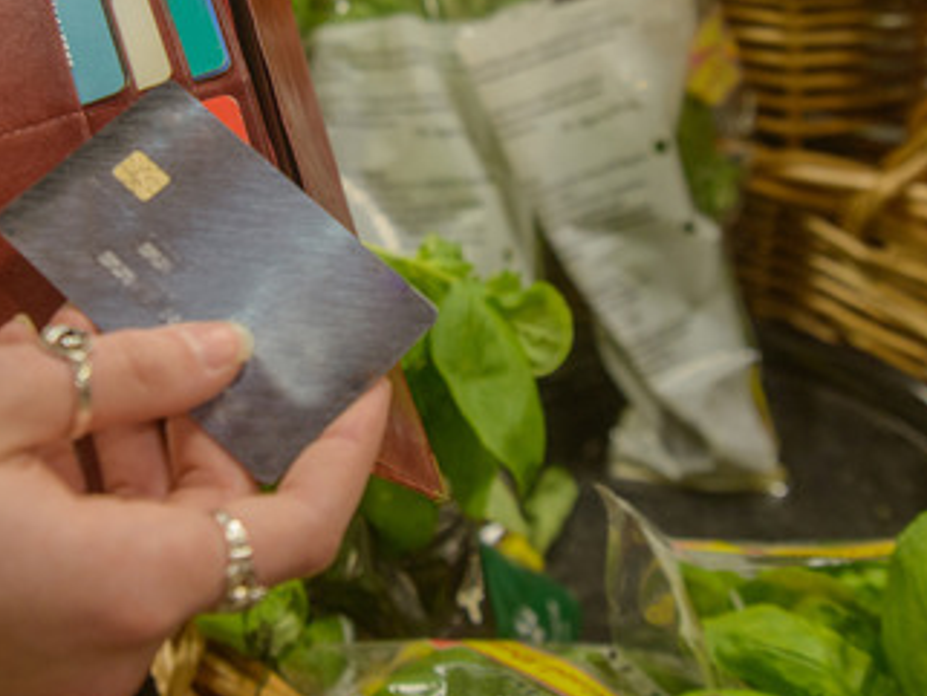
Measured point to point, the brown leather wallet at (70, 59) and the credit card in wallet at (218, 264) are 67 mm apart.
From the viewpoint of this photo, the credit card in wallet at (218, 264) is 391 mm away.
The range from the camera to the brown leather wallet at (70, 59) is 407 mm.
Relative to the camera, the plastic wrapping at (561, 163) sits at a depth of 699 mm.
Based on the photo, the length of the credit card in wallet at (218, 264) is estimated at 93 mm.
